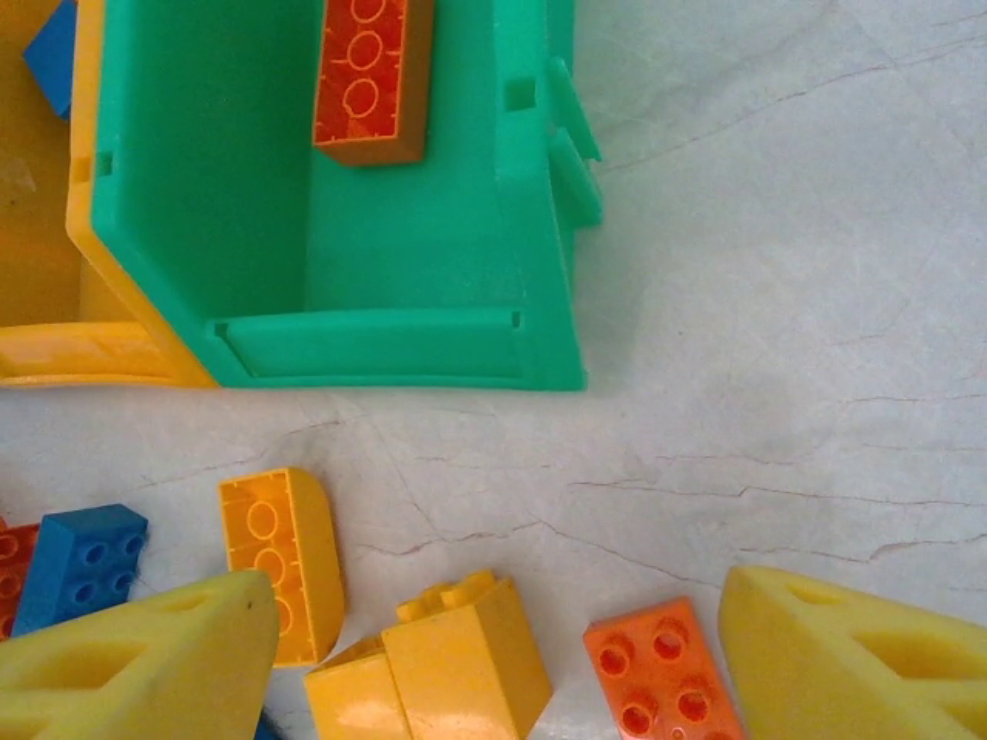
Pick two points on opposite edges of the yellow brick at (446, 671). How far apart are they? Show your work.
Actual span ≈ 7.0 cm
Edge pixels: (311, 710), (535, 646)
Span in the image = √((535 − 311)² + (710 − 646)²) = 233 px
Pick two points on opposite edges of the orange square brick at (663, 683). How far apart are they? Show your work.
Actual span ≈ 3.2 cm
Edge pixels: (610, 705), (714, 663)
Span in the image = √((714 − 610)² + (705 − 663)²) = 112 px
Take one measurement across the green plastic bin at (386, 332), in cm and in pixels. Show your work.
Actual span ≈ 13.2 cm
Edge pixels: (91, 195), (597, 195)
Span in the image = 597 − 91 = 506 px
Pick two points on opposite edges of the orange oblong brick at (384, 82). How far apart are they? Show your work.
Actual span ≈ 3.6 cm
Edge pixels: (318, 78), (427, 85)
Span in the image = √((427 − 318)² + (85 − 78)²) = 109 px
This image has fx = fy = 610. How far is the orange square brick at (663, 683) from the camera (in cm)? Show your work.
Distance from the camera = focal length × actual span ÷ span in the image = 610 × 3.2 ÷ 112 = 17.4 cm
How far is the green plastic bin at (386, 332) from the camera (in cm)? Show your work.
Distance from the camera = focal length × actual span ÷ span in the image = 610 × 13.2 ÷ 506 = 15.9 cm
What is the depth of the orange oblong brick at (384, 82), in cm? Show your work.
Distance from the camera = focal length × actual span ÷ span in the image = 610 × 3.6 ÷ 109 = 20.1 cm
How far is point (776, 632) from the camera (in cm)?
7.6
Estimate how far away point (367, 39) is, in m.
0.198
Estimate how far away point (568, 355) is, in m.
0.150
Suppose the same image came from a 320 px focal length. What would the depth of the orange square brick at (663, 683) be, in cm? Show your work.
Distance from the camera = focal length × actual span ÷ span in the image = 320 × 3.2 ÷ 112 = 9.1 cm
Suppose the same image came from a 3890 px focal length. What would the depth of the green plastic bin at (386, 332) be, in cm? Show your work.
Distance from the camera = focal length × actual span ÷ span in the image = 3890 × 13.2 ÷ 506 = 101.5 cm
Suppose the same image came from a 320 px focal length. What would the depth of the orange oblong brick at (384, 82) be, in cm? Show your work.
Distance from the camera = focal length × actual span ÷ span in the image = 320 × 3.6 ÷ 109 = 10.6 cm
